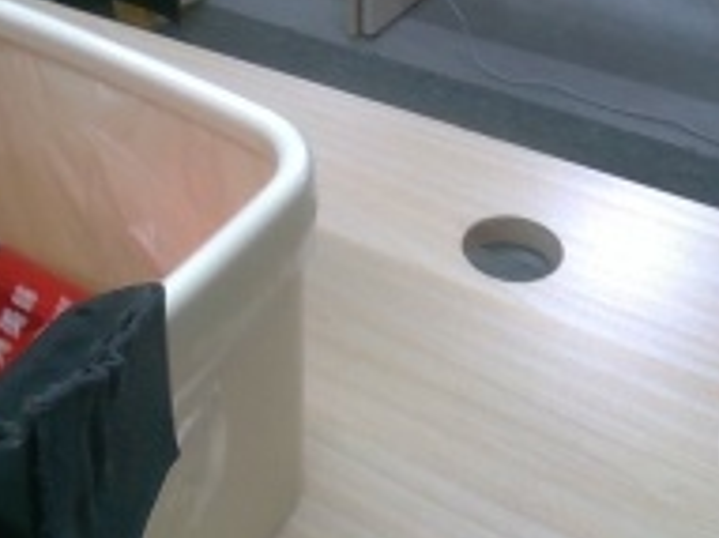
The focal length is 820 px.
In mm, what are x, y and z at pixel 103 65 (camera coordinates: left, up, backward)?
(77, 61, -246)

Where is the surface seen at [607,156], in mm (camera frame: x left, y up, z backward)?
(-470, 214, -1541)

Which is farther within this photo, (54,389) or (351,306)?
(351,306)

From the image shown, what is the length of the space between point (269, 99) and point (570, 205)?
19.6 centimetres

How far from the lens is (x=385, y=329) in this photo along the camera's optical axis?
364mm

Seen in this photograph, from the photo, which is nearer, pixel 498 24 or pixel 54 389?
pixel 54 389

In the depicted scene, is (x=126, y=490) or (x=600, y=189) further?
(x=600, y=189)

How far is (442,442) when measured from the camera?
1.053 feet

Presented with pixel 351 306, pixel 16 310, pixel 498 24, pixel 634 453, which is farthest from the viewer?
pixel 498 24

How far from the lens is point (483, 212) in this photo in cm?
42.3

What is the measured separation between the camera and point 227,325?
193mm

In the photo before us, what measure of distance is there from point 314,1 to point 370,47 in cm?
24.7

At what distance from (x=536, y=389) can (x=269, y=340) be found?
155 millimetres

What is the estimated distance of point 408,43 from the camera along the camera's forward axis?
6.030ft

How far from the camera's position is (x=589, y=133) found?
1.59 metres

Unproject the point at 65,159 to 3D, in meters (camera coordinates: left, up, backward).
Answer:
(0.102, 0.038, -0.286)

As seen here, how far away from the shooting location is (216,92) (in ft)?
0.75

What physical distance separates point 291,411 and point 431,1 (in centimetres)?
186.6

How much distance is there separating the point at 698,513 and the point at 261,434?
167 millimetres

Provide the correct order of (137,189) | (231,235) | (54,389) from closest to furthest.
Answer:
(54,389), (231,235), (137,189)

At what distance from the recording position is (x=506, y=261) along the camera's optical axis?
412mm

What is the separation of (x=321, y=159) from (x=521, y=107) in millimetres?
1277

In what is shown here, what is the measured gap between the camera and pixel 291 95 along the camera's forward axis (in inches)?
19.97
